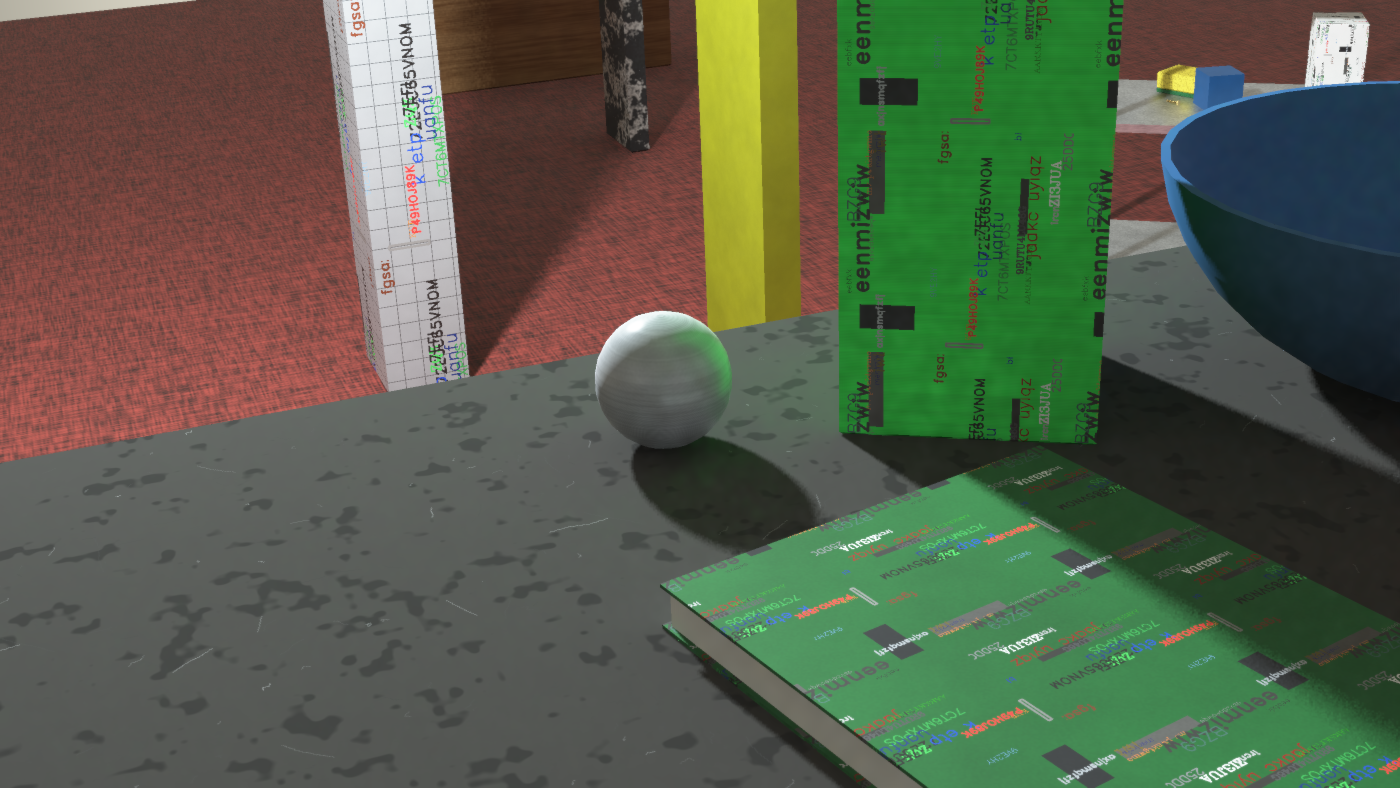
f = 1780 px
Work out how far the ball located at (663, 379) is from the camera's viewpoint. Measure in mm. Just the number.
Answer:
495
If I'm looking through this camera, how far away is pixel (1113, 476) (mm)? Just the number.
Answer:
493
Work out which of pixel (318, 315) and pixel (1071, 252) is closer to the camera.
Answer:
pixel (1071, 252)
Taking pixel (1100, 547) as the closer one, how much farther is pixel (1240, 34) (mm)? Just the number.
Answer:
3473
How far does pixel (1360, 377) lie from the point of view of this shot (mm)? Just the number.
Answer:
505
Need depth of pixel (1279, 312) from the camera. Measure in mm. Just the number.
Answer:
502
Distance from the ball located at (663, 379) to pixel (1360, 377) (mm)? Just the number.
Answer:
198
